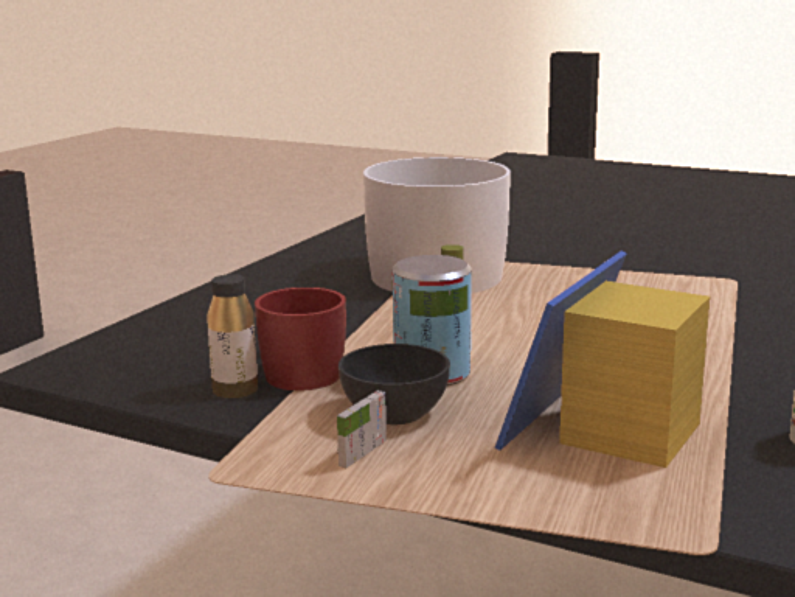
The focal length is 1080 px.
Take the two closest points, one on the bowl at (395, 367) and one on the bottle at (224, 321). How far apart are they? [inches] 3.7
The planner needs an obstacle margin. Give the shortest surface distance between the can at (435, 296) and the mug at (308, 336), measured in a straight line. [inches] 1.7
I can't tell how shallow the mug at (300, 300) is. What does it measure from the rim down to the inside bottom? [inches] 2.9
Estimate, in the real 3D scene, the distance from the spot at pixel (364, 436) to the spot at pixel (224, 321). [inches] 7.4
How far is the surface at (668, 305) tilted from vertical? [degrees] 90
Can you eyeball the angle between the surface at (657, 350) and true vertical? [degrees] 0
